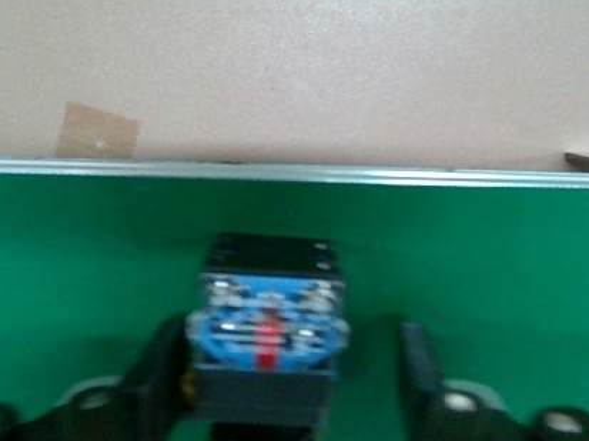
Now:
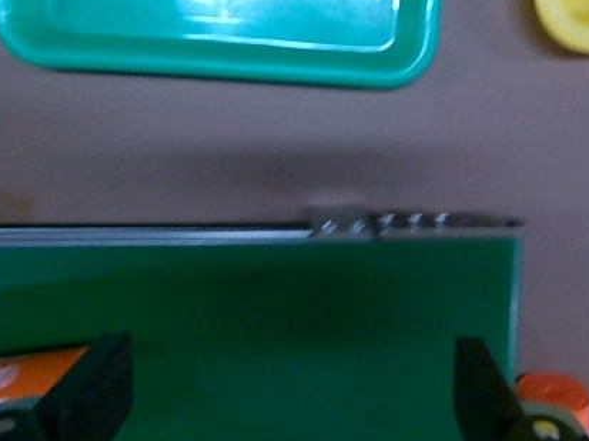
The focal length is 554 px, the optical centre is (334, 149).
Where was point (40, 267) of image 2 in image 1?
[199, 215]
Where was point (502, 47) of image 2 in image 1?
out of view
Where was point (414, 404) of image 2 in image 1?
out of view
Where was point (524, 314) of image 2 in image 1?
out of view
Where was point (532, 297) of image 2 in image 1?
out of view
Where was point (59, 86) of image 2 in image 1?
out of view
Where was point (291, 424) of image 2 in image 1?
out of view
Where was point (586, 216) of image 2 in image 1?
out of view
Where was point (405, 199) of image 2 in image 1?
out of view
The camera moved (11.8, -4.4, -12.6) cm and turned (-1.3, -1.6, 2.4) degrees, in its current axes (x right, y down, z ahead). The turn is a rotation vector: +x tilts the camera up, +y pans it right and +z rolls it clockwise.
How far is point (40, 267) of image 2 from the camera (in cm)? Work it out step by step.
Same point in image 1: (199, 215)
Lens distortion: small
With the camera's turn undone = (199, 215) rotated by (1.3, 1.6, -2.4) degrees = (218, 207)
Disparity in x = 218 - 40 = 178 px
Pixels from centre = 218 - 334 = -116 px
Depth = (focal length * move right - pixels from centre * move ahead) / disparity = (554 * 11.8 - (-116) * (-12.6)) / 178 = (6537.2 - 1461.6) / 178 = 5075.6 / 178 = 28.5 cm
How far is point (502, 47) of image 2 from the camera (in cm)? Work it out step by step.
Same point in image 1: out of view, so can't triangulate
Depth by eye ~ 34.2 cm
